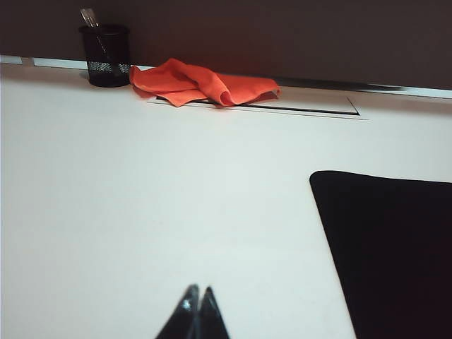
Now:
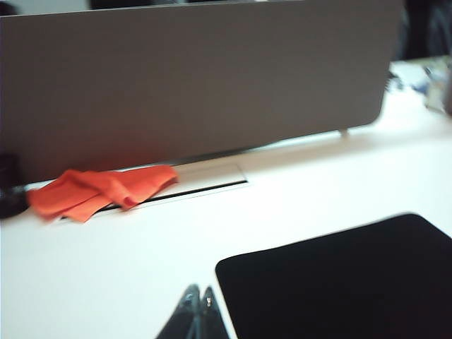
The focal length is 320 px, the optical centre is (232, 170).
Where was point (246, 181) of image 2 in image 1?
[358, 114]
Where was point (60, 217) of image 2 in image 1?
[155, 97]
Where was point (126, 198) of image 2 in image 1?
[224, 94]
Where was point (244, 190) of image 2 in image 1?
[353, 122]
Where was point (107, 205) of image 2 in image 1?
[203, 99]
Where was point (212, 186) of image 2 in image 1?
[317, 109]
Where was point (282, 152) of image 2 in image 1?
[405, 100]
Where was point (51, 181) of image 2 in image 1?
[153, 67]
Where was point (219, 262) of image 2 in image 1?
[316, 172]
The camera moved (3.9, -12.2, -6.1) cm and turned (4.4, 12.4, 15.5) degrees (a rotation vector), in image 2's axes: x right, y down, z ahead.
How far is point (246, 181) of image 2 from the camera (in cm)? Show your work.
Match in image 1: (358, 114)
Lens distortion: small
With the camera's turn undone = (358, 114) rotated by (-4.4, -12.4, -15.5) degrees = (268, 121)
Parallax in y = 121 - 181 = -60 px
Pixels from centre = 121 - 170 = -49 px
Depth = (focal length * move down - pixels from centre * move ahead) / parallax = (320 * (-12.2) - (-49) * (-6.1)) / (-60) = (-3904 - 298.9) / (-60) = -4202.9 / (-60) = 70.0 cm
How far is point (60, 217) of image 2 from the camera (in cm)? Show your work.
Match in image 1: (155, 97)
Lens distortion: small
With the camera's turn undone = (155, 97) rotated by (-4.4, -12.4, -15.5) degrees = (63, 152)
Parallax in y = 152 - 217 = -65 px
Pixels from centre = 152 - 170 = -18 px
Depth = (focal length * move down - pixels from centre * move ahead) / parallax = (320 * (-12.2) - (-18) * (-6.1)) / (-65) = (-3904 - 109.8) / (-65) = -4013.8 / (-65) = 61.8 cm
